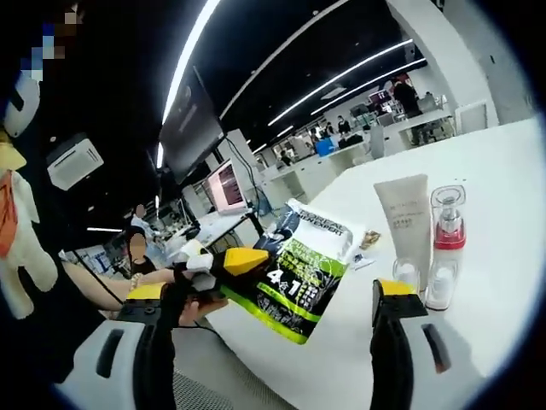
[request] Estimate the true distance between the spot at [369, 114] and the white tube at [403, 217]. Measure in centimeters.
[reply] 506.5
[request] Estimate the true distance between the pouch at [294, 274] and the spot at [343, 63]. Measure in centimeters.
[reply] 489.4
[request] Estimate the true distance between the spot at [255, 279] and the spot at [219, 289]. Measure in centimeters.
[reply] 4.8
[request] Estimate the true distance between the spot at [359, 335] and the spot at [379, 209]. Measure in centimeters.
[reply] 39.5
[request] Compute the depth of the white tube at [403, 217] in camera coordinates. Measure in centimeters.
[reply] 15.0
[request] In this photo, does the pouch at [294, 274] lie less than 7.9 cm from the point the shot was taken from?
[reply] nope
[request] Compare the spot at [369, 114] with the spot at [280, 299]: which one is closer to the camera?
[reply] spot at [280, 299]
